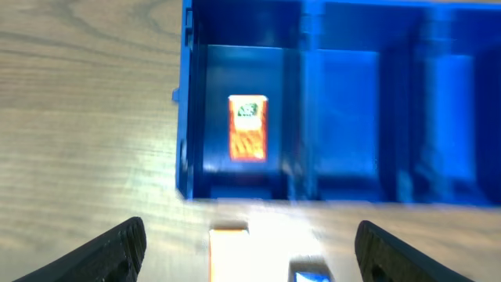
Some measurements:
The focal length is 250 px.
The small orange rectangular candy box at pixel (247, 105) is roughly 3cm across.
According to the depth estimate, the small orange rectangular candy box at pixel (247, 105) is 23cm from the camera.
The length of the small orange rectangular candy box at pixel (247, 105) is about 6cm.
